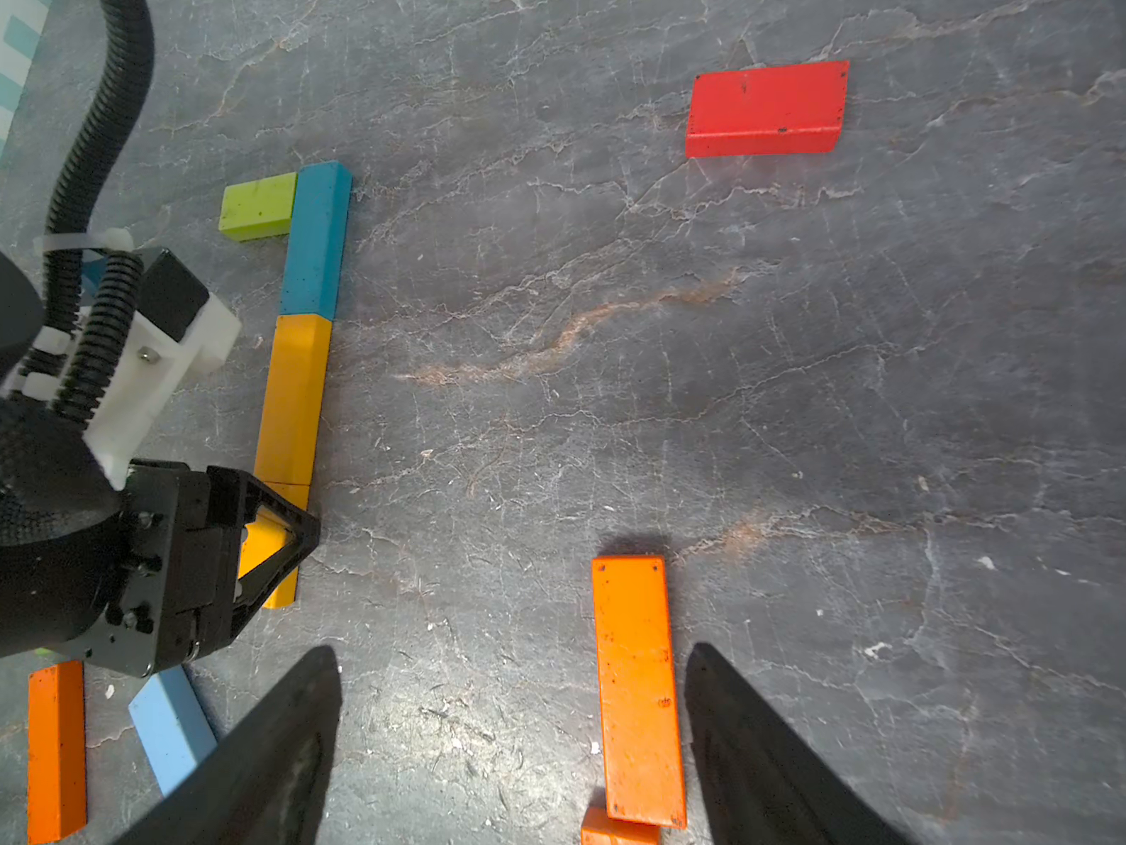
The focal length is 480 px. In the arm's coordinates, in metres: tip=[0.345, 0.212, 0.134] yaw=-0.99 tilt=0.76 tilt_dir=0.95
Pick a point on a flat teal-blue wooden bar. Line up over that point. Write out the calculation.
Flat teal-blue wooden bar: at (314, 239)
Spot straight below the gripper: (603, 608)
Offset right in the image ≈ -0.161 m
Offset up in the image ≈ 0.185 m
Image right, in the arm's axes = (cos(yaw), sin(yaw)) = (cos(-0.99), sin(-0.99)) = (0.549, -0.836)
Image up, in the arm's axes = (-sin(yaw), cos(yaw)) = (0.836, 0.549)
Move = offset right × image right + offset up × image up = -0.161 × (0.549, -0.836) + 0.185 × (0.836, 0.549) = (0.066, 0.236) m
New position = tip + move = (0.345, 0.212) + (0.066, 0.236) = (0.411, 0.448) m
Distance to move = √(0.066² + 0.236²) = 0.245 m
Lined up before moving (within 0.02 m)? 0.245 ≥ 0.02, so no
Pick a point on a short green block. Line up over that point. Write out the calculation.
Short green block: at (256, 207)
Spot straight below the gripper: (603, 608)
Offset right in the image ≈ -0.208 m
Offset up in the image ≈ 0.215 m
Image right, in the arm's axes = (cos(yaw), sin(yaw)) = (cos(-0.99), sin(-0.99)) = (0.549, -0.836)
Image up, in the arm's axes = (-sin(yaw), cos(yaw)) = (0.836, 0.549)
Move = offset right × image right + offset up × image up = -0.208 × (0.549, -0.836) + 0.215 × (0.836, 0.549) = (0.066, 0.292) m
New position = tip + move = (0.345, 0.212) + (0.066, 0.292) = (0.411, 0.504) m
Distance to move = √(0.066² + 0.292²) = 0.299 m
Lined up before moving (within 0.02 m)? 0.299 ≥ 0.02, so no
